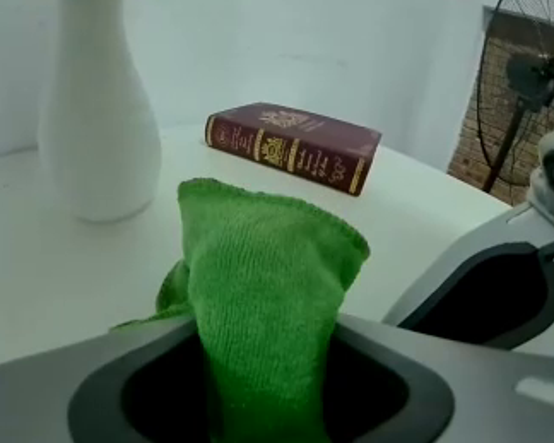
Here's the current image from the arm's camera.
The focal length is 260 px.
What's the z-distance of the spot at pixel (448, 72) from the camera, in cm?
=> Around 119.8 cm
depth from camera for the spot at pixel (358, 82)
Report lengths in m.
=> Around 0.716 m
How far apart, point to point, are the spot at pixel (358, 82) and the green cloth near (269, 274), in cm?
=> Around 80.9 cm
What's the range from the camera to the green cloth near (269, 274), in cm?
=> Around 8.9 cm
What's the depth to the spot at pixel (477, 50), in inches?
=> Around 44.3 in
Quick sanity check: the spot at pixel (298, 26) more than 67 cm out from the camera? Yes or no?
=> No
